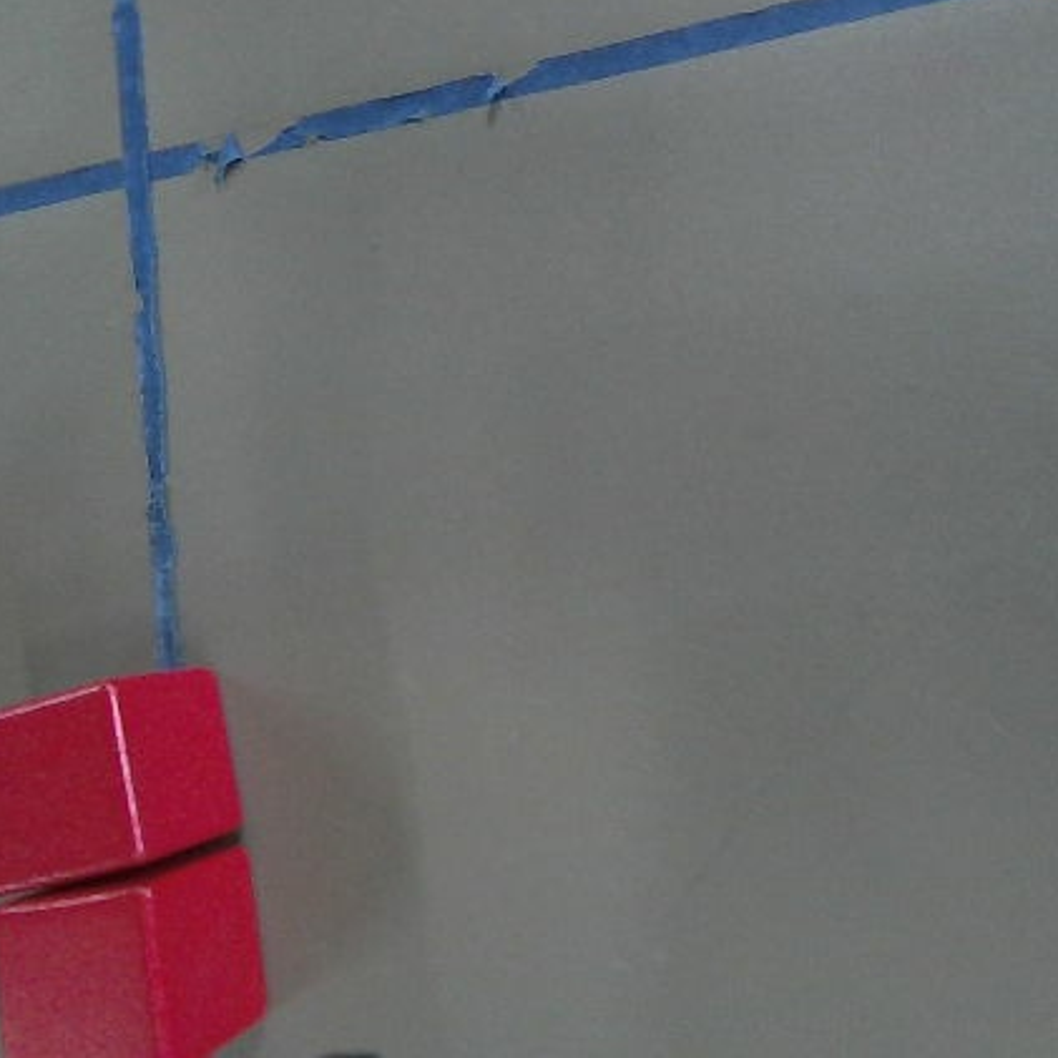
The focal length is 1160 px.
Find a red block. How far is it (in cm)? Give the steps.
Location: (94, 780)
Edge pixels: (83, 687), (117, 870)
Size in the image = √((117 − 83)² + (870 − 687)²) = 186 px
True size ≈ 4.9 cm
Distance = focal length × true size ÷ size in the image = 1160 × 4.9 ÷ 186 = 30.6 cm
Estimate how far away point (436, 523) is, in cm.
34.9
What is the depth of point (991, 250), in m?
0.32
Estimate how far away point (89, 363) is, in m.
0.38
